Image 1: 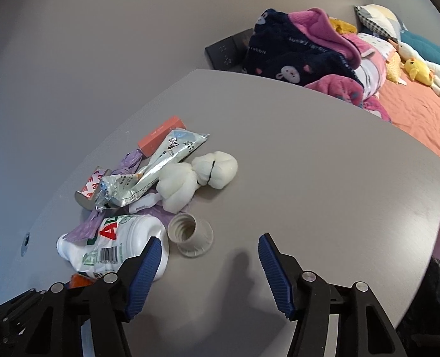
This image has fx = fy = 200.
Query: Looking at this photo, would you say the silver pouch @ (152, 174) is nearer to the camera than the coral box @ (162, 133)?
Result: yep
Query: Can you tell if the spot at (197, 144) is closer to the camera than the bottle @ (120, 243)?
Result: nope
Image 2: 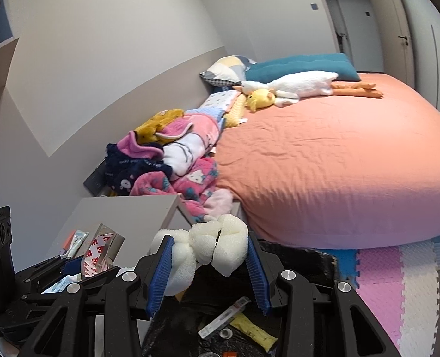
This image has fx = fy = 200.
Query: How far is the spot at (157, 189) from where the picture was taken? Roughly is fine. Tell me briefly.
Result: I'd say 0.59 metres.
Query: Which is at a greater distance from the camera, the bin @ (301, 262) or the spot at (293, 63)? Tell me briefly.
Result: The spot at (293, 63), by depth.
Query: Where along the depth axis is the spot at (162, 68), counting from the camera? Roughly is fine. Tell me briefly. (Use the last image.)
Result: About 1.12 metres.
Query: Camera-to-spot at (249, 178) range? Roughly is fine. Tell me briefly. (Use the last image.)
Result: About 0.81 metres from the camera.
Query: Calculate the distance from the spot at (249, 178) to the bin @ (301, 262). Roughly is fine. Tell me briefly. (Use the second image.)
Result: Just about 0.53 metres.
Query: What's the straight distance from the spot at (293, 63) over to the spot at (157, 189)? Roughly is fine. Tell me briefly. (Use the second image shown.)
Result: Around 1.59 metres, point to point.
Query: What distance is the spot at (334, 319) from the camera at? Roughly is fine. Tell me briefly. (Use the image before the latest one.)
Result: That's 0.08 metres.
